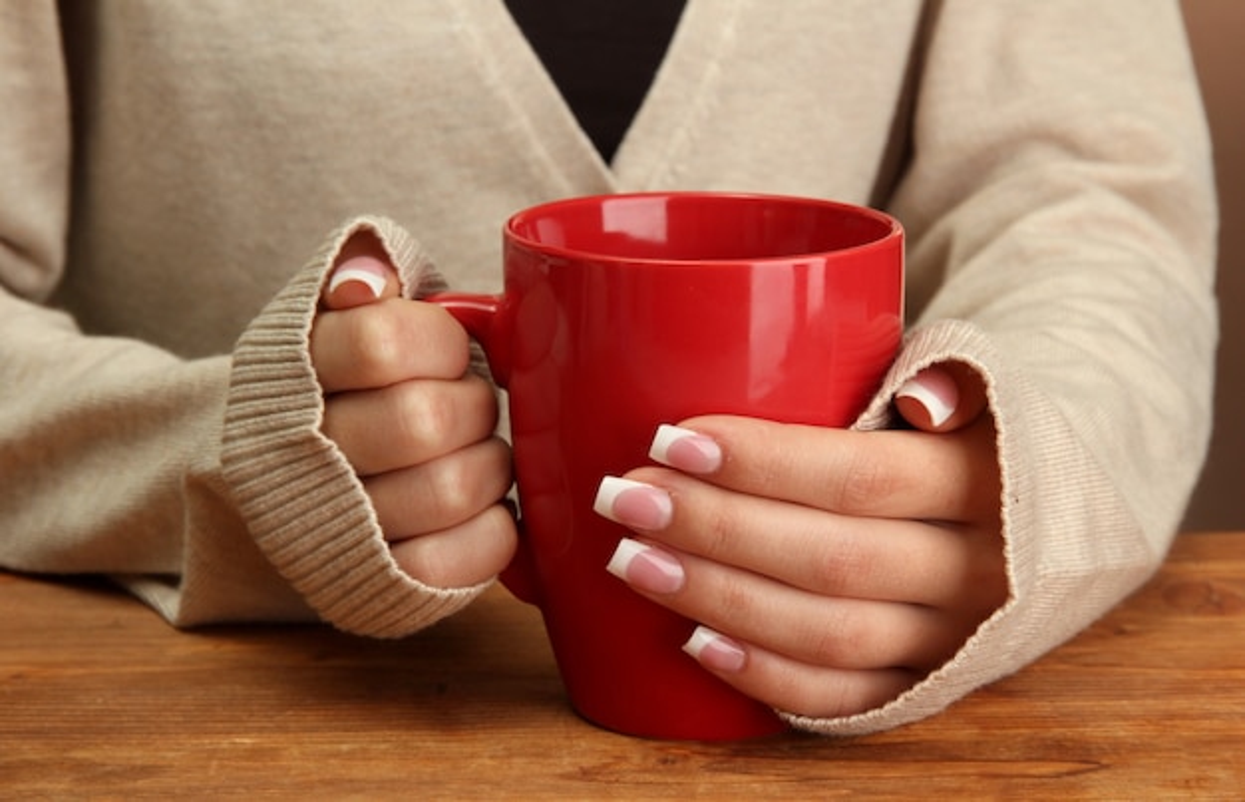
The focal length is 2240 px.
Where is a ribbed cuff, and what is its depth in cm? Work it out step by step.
Pixel: (313, 468)
Endpoints: (293, 281), (345, 627)
Apparent size = √((345 − 293)² + (627 − 281)²) = 350 px
Actual size ≈ 8.4 cm
Distance from the camera = focal length × actual size / apparent size = 2240 × 8.4 / 350 = 53.8 cm
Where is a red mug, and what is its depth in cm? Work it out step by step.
Pixel: (653, 365)
Endpoints: (573, 703), (732, 194)
Apparent size = √((732 − 573)² + (703 − 194)²) = 533 px
Actual size ≈ 12.2 cm
Distance from the camera = focal length × actual size / apparent size = 2240 × 12.2 / 533 = 51.3 cm
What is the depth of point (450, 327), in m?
0.537
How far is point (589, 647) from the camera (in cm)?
53.4
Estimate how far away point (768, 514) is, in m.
0.507
